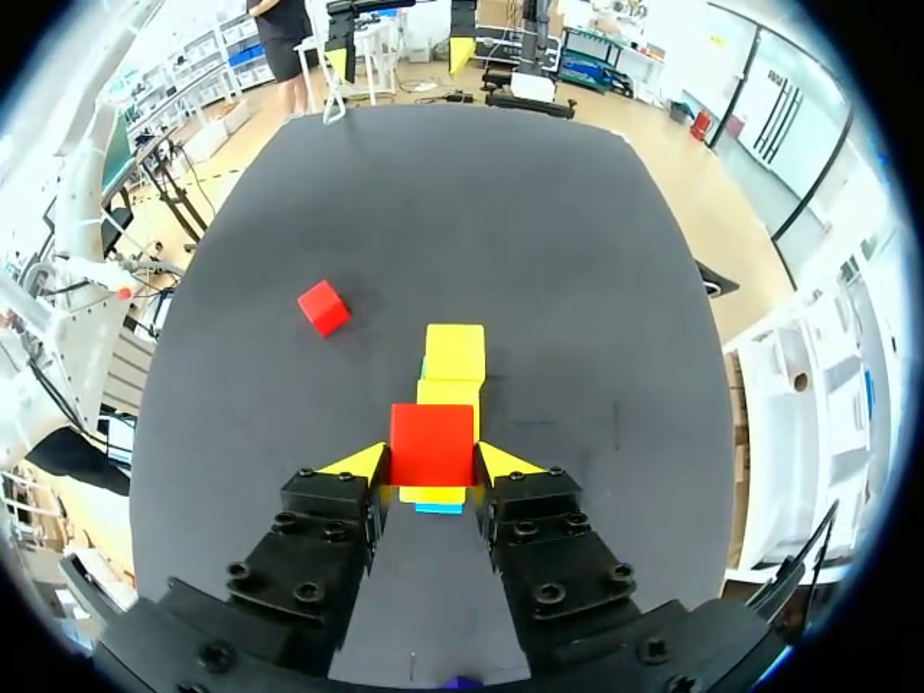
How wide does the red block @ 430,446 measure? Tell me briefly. Around 1.2 inches across.
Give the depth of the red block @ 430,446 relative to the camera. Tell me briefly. Roughly 4.2 inches.
